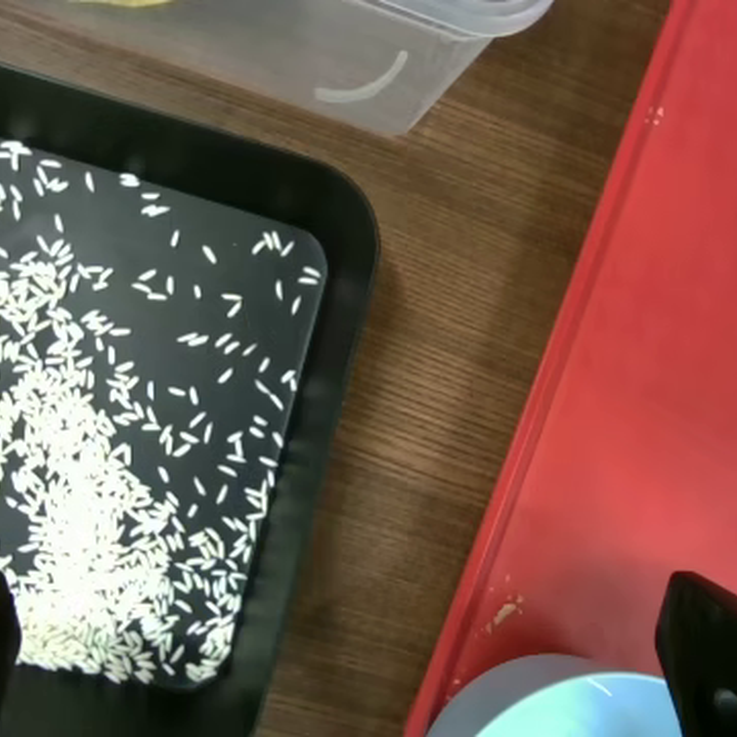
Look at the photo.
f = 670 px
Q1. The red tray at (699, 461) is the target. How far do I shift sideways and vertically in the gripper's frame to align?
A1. right: 139 millimeters; down: 73 millimeters

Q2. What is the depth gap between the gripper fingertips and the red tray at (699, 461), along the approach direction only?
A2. 145 millimeters

